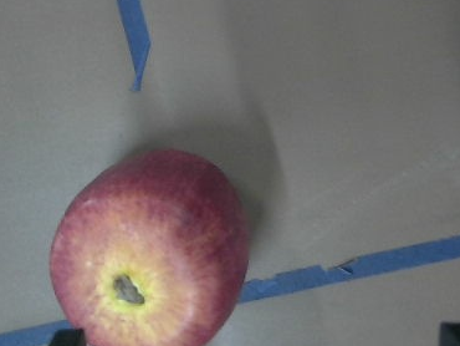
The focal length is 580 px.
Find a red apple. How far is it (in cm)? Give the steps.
Pixel: (148, 249)
Endpoints: (60, 224), (242, 284)
Span in the image = √((242 - 60)² + (284 - 224)²) = 192 px
True span ≈ 6.7 cm
Depth = focal length · true span / span in the image = 580 · 6.7 / 192 = 20.2 cm
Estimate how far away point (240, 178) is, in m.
0.25
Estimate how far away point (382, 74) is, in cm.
24.3
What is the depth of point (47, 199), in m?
0.26
